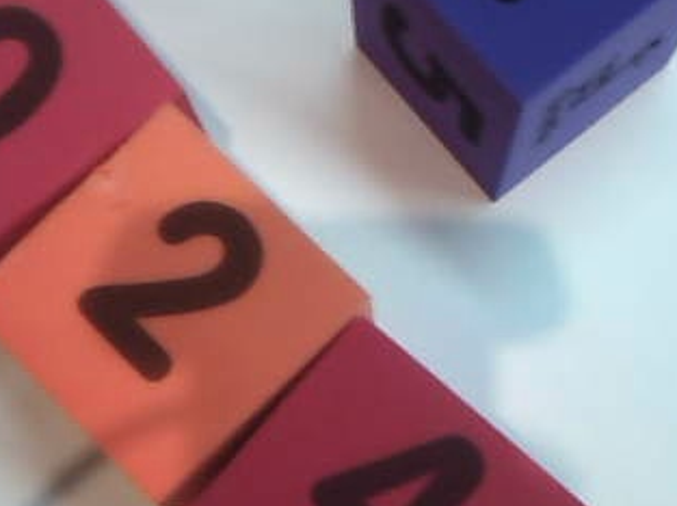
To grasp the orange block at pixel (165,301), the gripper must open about 5 cm.
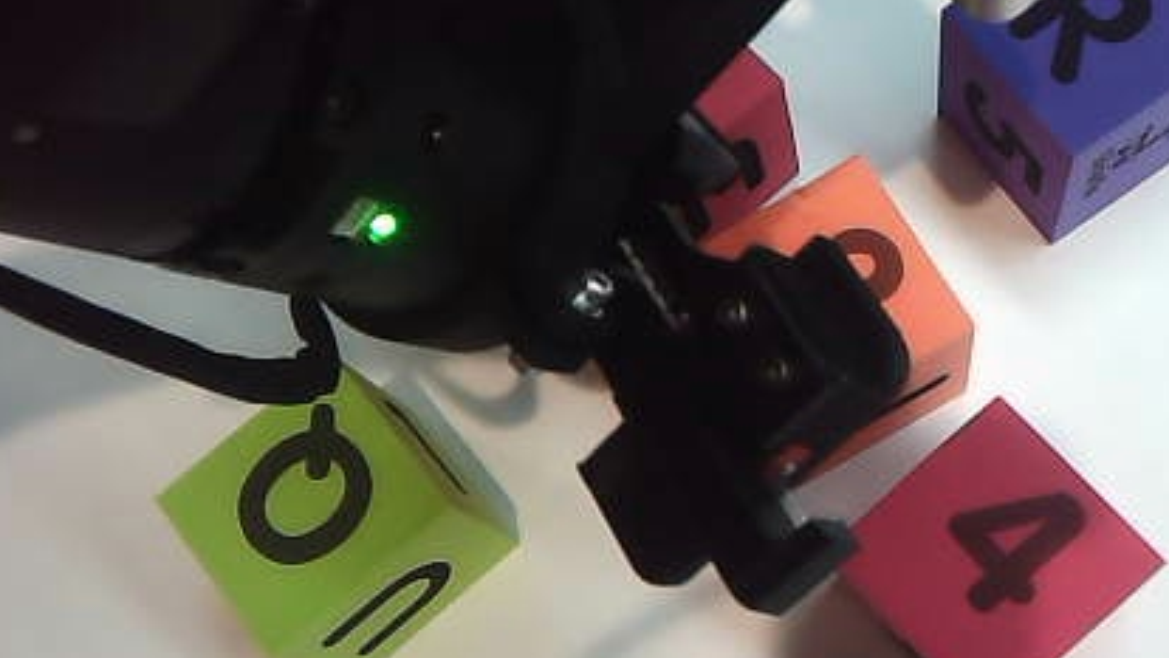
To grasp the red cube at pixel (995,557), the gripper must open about 5 cm.
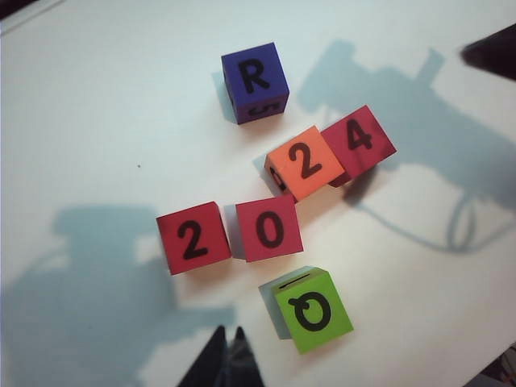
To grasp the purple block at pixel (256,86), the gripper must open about 5 cm.
